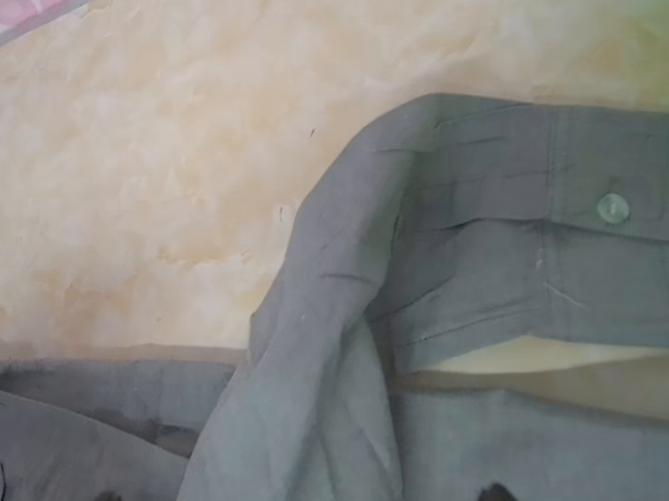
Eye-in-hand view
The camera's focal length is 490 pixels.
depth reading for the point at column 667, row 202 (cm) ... 21
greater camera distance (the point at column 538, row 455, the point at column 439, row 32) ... point at column 439, row 32
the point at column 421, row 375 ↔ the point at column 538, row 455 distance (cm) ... 6
